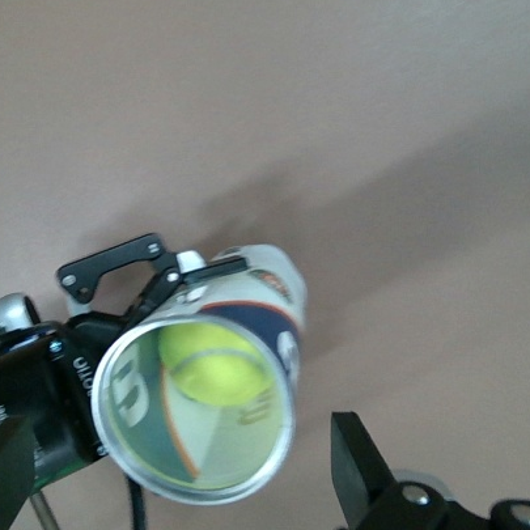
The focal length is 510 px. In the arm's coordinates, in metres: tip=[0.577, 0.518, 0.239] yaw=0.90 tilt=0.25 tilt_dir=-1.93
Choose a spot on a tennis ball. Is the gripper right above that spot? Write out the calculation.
Tennis ball: at (216, 364)
Spot straight below the gripper: (232, 332)
Error right in the picture ≈ -0.009 m
Error up in the picture ≈ -0.018 m
Picture right, in the arm's axes = (cos(yaw), sin(yaw)) = (cos(0.90), sin(0.90)) = (0.622, 0.783)
Picture up, in the arm's axes = (-sin(yaw), cos(yaw)) = (-0.783, 0.622)
Move = error right · picture right + error up · picture up = -0.009 · (0.622, 0.783) + (-0.018) · (-0.783, 0.622) = (0.008, -0.018) m
New position = tip + move = (0.577, 0.518) + (0.008, -0.018) = (0.585, 0.500) m
Distance to move = √(0.008² + (-0.018)²) = 0.01970 m
Lined up (within 0.02 m)? 0.01970 < 0.02, so yes
